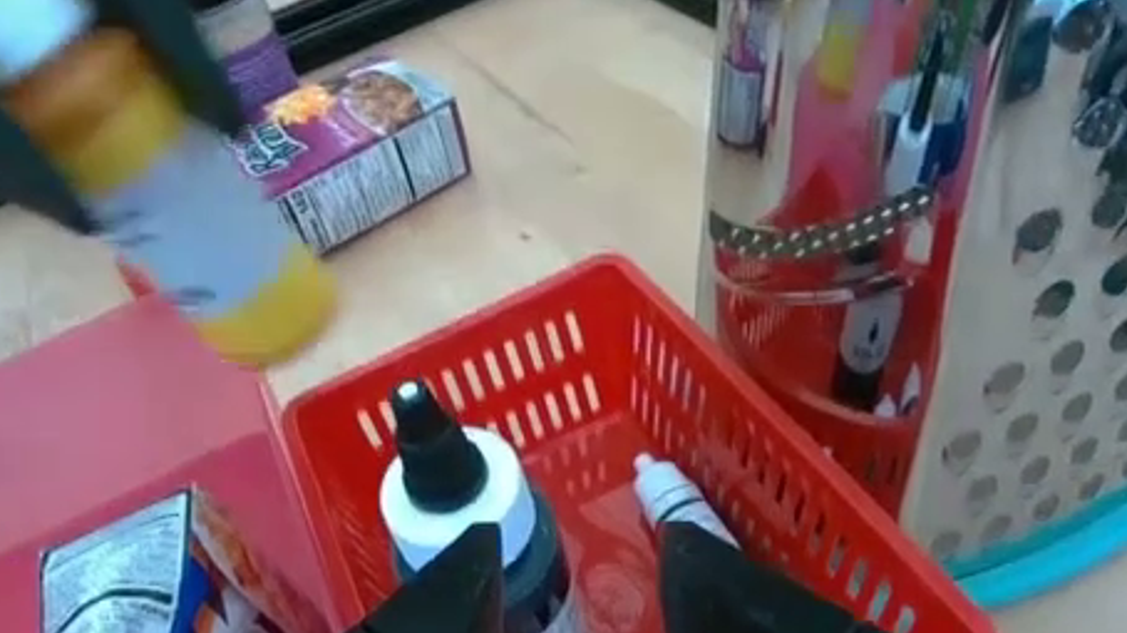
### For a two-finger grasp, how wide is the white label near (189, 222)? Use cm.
Looks like 3 cm.

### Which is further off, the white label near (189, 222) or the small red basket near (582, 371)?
The small red basket, I'd say.

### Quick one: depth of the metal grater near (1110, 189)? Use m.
I'd estimate 0.13 m.

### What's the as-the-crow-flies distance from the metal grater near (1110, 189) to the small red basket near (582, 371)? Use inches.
roughly 6 in

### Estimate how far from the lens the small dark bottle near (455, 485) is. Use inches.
Somewhere near 5 in.

